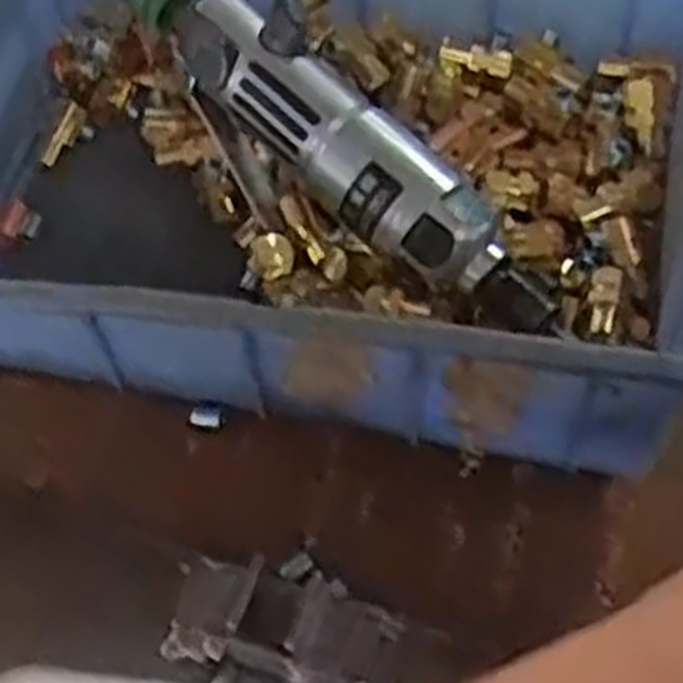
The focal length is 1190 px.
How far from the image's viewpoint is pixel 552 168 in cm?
47.8

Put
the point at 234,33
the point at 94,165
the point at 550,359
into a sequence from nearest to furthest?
the point at 550,359
the point at 234,33
the point at 94,165

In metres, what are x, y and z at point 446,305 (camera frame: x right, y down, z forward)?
(0.038, -0.013, 0.432)

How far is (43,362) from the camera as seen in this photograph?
0.44m

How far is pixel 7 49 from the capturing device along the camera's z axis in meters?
0.48

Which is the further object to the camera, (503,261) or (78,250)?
(78,250)

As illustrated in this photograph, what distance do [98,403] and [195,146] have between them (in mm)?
119

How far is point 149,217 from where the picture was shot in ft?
1.58

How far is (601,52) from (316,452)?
0.21 meters

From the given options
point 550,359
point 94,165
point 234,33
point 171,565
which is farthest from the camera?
point 94,165

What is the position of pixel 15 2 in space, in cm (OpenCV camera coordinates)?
(-13.6, -14.1, 48.2)

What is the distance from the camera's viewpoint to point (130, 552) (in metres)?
0.40

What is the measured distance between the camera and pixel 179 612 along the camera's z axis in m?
0.39

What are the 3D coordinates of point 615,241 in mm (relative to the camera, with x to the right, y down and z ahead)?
(99, -36, 435)

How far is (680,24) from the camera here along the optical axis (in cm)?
46.8

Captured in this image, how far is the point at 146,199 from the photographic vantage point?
0.49 meters

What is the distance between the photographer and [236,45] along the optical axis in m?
0.44

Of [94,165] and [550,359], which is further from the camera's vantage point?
[94,165]

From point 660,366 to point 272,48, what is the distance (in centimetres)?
18.5

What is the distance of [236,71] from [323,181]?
2.15 inches

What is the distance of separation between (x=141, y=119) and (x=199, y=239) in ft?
0.24

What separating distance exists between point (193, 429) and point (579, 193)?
172 millimetres

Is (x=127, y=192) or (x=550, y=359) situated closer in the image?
(x=550, y=359)
